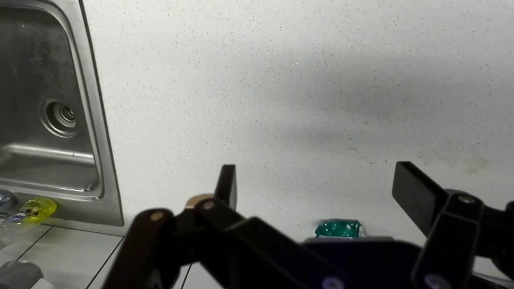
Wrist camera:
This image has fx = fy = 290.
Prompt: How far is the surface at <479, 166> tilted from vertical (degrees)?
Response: 90

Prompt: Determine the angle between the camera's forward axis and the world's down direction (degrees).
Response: 29

